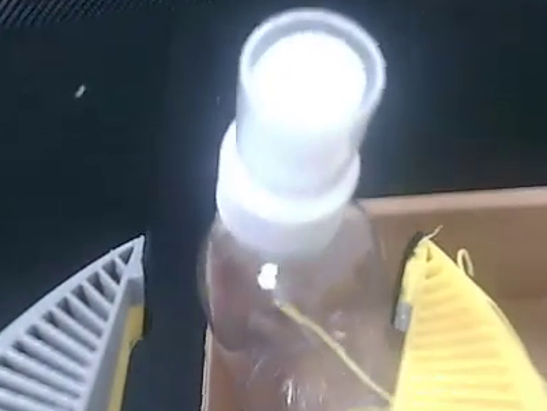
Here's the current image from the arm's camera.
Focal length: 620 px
### From the camera, how far is the spot at (453, 186) in centimetres?
25.4

### Please report the distance between the lens and the spot at (59, 194). Answer in centimetres.
27.6

### How far is the spot at (535, 32) from where the picture was taken in centimetres?
30.5

### The spot at (108, 198) from the spot at (453, 186), distance in centimetres?
14.6

### please estimate depth for the spot at (108, 198)
Answer in centimetres.
27.1

### Estimate how far from the lens the spot at (130, 209) is. Answer in centimetres.
26.5

### What's the length of the vector from the spot at (10, 357) to the spot at (59, 194) in centimetres?
19.5

